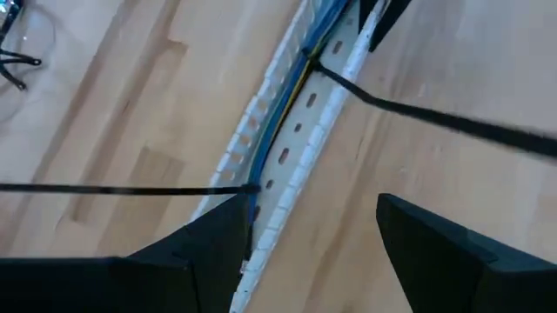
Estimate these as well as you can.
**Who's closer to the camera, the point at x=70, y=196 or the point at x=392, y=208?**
point at x=392, y=208

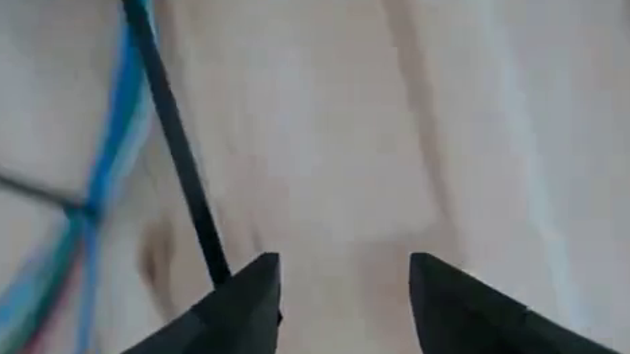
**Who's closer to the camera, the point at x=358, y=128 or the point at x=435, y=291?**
point at x=435, y=291

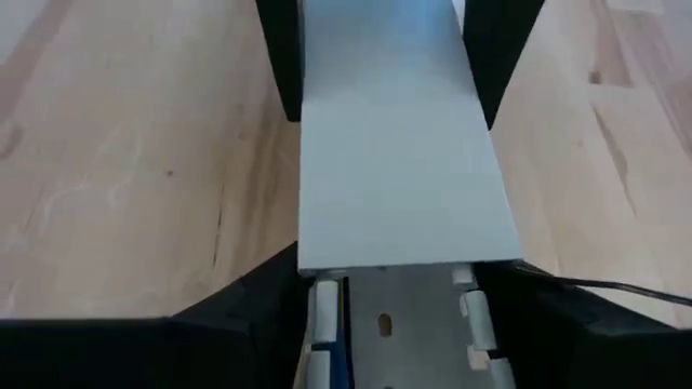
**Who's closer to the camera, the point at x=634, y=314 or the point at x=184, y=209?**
point at x=634, y=314

